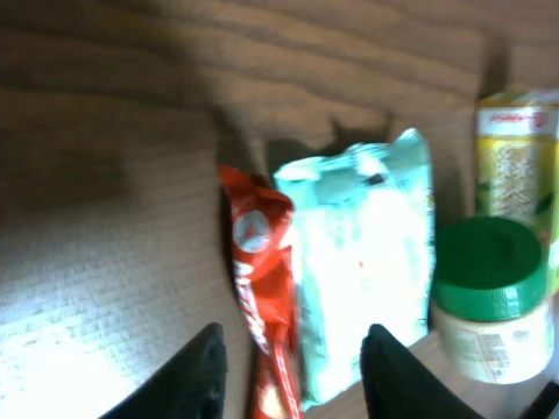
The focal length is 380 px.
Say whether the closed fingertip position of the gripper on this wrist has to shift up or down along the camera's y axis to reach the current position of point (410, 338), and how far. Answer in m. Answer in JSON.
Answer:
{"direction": "down", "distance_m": 0.034}

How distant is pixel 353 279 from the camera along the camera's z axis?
16.0 centimetres

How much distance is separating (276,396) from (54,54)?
14.5 centimetres

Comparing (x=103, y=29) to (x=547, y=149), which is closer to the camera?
(x=103, y=29)

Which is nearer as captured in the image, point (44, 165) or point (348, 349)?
point (44, 165)

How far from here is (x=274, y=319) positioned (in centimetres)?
14.3

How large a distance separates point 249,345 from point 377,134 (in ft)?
0.388

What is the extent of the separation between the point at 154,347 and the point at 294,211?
0.071m

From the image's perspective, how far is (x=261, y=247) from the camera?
5.14 inches

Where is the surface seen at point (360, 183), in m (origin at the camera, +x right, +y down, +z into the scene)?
(0.033, -0.011, 0.153)

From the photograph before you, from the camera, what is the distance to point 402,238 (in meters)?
0.167

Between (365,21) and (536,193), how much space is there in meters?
0.156

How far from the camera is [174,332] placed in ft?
0.463

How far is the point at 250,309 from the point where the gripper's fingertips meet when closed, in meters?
0.046

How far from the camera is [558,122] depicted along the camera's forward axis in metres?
0.210

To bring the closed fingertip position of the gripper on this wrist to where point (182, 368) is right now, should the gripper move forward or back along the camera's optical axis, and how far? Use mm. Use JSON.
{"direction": "back", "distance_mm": 26}

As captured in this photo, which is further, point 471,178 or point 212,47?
point 471,178

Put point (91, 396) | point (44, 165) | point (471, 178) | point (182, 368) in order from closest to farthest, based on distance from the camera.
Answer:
point (182, 368) → point (44, 165) → point (91, 396) → point (471, 178)

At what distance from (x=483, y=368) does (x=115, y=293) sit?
207 millimetres

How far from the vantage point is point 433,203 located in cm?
23.4

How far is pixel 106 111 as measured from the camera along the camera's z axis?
0.114m

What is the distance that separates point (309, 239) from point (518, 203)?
0.173 m

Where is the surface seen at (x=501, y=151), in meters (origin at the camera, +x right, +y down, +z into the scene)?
(0.144, -0.037, 0.239)

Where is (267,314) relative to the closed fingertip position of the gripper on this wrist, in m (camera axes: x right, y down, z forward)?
(-0.007, 0.005, 0.046)

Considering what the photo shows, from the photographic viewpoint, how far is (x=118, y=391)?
0.434ft

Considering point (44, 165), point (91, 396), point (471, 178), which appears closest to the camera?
point (44, 165)

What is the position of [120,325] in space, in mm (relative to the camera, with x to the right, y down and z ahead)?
(-53, 39, 128)
